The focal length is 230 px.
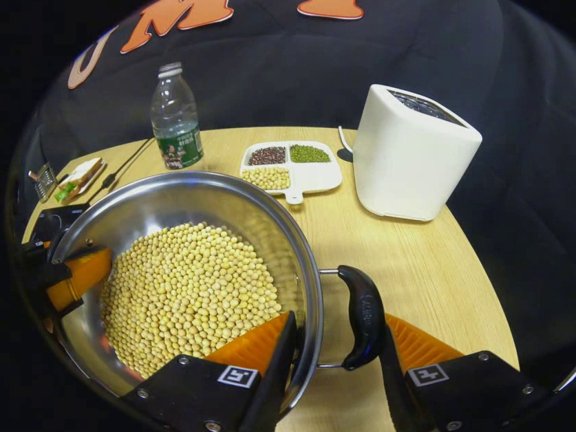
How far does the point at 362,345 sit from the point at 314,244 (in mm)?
153

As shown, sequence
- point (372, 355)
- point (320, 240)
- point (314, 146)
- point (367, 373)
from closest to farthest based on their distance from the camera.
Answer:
point (372, 355)
point (367, 373)
point (320, 240)
point (314, 146)

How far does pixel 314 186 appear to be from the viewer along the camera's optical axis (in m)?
0.302

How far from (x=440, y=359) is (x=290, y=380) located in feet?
0.244

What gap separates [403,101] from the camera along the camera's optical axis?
0.271 m

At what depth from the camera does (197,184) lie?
207 mm

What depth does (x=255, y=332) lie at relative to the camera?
0.112m

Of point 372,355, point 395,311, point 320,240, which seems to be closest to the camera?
point 372,355

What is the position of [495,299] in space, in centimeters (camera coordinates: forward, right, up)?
(16.4, 25.5, -12.3)

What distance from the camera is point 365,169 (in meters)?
0.264

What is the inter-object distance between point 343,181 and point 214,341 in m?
0.302

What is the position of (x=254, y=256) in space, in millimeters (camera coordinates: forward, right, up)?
(214, -34, -45)

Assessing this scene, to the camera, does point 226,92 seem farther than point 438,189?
Yes

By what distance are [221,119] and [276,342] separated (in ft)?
1.889

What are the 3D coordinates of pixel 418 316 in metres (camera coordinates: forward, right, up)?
(0.171, 0.126, -0.116)

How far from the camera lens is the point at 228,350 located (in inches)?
3.54

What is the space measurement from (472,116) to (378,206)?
552 mm

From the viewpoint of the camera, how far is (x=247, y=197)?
7.34 inches

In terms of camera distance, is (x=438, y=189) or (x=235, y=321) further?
(x=438, y=189)

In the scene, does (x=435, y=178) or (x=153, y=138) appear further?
(x=153, y=138)

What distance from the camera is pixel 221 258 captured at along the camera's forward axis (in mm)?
211

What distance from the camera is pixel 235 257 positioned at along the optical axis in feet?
0.698

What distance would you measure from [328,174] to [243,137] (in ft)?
0.816
